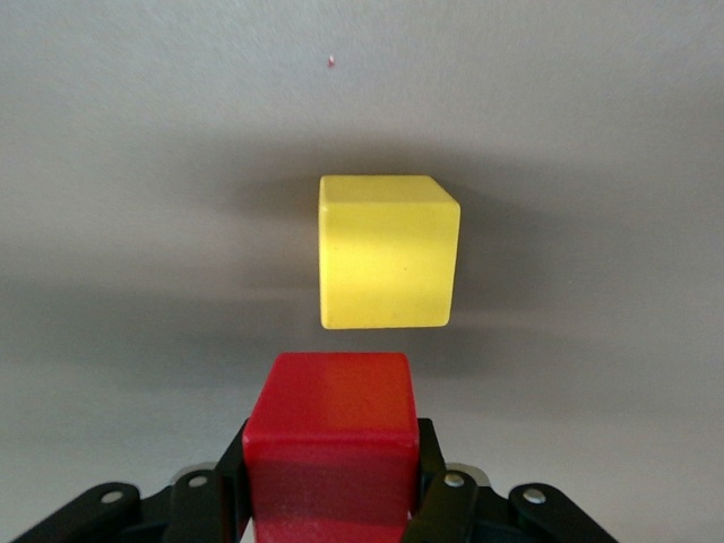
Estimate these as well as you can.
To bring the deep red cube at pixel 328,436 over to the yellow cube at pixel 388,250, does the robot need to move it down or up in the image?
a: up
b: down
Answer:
a: up
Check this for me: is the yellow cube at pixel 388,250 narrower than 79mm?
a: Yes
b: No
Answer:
a: Yes
